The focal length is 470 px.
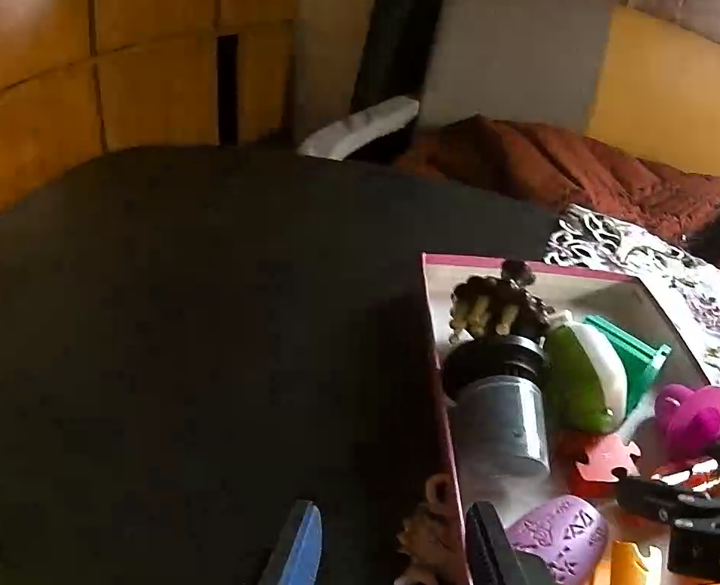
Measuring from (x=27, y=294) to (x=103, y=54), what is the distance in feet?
2.03

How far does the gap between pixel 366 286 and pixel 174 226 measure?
218mm

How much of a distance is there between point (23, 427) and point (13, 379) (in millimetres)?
55

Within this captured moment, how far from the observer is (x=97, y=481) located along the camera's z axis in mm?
207

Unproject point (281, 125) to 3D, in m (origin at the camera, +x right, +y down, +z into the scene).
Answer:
(-0.246, -0.527, 1.379)

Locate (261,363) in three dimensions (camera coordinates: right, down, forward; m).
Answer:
(-0.061, 0.043, 0.281)

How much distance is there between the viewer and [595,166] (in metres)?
0.74

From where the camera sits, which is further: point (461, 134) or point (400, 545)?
point (461, 134)

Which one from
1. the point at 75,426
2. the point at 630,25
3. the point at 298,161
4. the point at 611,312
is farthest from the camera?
the point at 630,25

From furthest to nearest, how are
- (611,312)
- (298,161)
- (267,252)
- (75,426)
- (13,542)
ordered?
(298,161) → (267,252) → (611,312) → (75,426) → (13,542)

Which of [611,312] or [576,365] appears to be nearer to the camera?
[576,365]

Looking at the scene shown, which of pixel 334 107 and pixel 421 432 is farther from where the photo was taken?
pixel 334 107

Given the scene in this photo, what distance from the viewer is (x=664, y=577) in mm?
159

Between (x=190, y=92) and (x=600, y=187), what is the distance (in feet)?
2.92

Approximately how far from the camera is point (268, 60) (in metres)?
1.21

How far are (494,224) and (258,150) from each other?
34.6cm

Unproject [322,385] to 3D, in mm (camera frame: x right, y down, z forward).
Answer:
(-22, 54, 267)

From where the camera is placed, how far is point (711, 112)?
73.4 centimetres

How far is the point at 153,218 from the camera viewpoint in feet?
1.50

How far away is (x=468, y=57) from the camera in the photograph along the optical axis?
934 mm

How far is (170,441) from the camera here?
23.1 cm

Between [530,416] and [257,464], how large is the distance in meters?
0.14

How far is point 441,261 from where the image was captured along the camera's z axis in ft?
1.11
